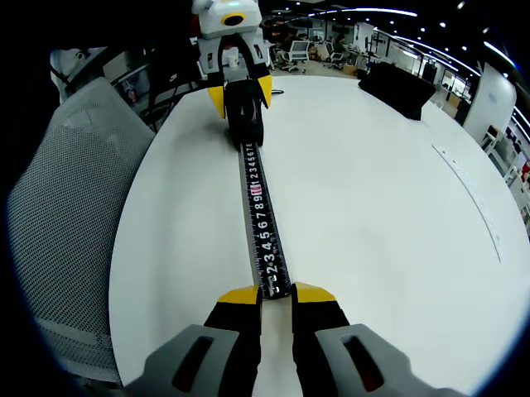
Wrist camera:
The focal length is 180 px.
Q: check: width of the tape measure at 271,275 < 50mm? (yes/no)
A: yes
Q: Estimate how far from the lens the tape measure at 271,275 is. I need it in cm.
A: Depth: 12.4cm.
